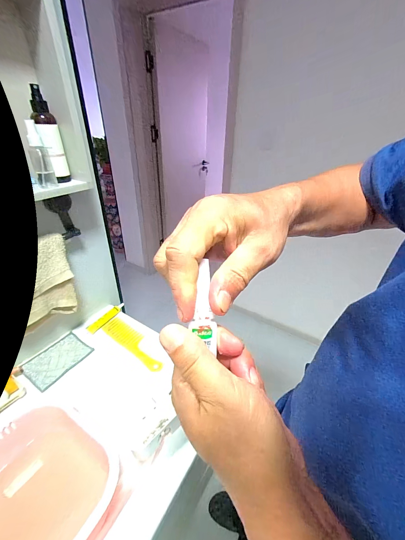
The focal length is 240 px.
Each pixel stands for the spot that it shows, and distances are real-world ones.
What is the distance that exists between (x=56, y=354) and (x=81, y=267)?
246mm

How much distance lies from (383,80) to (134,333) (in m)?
0.72

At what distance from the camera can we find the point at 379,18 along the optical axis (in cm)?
26.7

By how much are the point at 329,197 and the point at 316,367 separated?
0.20m

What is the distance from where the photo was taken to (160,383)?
583 millimetres

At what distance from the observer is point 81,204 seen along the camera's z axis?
64.4 centimetres

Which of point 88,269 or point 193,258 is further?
point 88,269

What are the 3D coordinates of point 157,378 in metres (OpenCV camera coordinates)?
(-0.109, 0.265, 0.591)

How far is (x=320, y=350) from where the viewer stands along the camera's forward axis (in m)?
0.30

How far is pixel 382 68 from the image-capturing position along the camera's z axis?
0.30m

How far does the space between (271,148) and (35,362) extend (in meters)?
0.73

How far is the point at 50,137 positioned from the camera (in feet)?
1.51

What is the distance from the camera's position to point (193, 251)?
0.16 metres

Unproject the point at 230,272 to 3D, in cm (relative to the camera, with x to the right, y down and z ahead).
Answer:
(2.0, 0.2, 17.8)

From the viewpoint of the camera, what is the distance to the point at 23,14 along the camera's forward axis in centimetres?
41.2

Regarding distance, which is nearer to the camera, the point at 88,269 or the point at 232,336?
the point at 232,336

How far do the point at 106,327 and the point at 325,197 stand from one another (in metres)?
0.67

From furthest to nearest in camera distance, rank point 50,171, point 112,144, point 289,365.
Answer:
point 112,144 > point 289,365 > point 50,171

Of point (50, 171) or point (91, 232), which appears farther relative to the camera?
point (91, 232)

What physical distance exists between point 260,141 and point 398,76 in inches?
7.46

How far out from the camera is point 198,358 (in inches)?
6.11

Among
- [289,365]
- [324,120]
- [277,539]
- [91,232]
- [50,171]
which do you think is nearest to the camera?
[277,539]

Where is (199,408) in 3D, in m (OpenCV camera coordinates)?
(-0.002, 0.085, 0.149)
